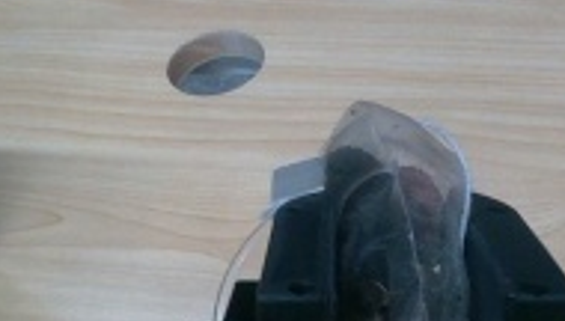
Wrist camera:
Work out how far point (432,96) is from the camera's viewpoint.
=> 0.295 metres
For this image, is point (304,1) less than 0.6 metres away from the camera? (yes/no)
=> yes
